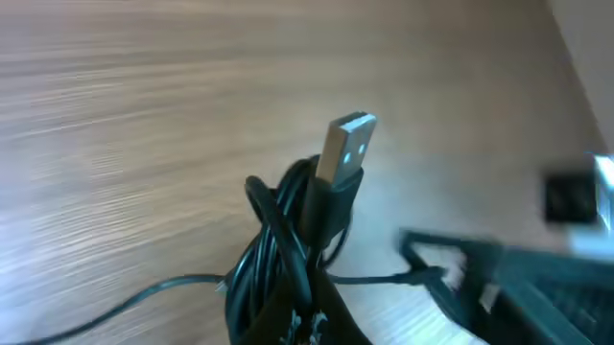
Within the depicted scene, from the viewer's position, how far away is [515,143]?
0.517 m

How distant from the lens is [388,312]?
337 millimetres

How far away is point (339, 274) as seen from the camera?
0.319 metres

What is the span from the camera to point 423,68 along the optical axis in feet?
1.471

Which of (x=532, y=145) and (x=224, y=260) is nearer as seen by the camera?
(x=224, y=260)

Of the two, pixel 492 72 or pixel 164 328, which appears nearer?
pixel 164 328

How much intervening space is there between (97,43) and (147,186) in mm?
130

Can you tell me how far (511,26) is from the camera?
0.595m

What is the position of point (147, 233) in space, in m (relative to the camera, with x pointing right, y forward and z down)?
(-0.130, 0.250, 0.048)

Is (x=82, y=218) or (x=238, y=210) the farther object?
(x=238, y=210)

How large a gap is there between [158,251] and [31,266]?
81mm

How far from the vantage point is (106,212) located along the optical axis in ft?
0.790

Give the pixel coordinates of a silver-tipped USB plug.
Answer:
(343, 151)

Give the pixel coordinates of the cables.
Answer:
(288, 249)

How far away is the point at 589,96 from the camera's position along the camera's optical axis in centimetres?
67.6

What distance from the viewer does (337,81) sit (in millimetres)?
371

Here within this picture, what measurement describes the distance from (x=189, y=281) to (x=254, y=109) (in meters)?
0.171

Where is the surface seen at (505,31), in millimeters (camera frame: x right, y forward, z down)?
(372, 580, -268)

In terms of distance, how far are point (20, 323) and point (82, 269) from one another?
0.144 ft
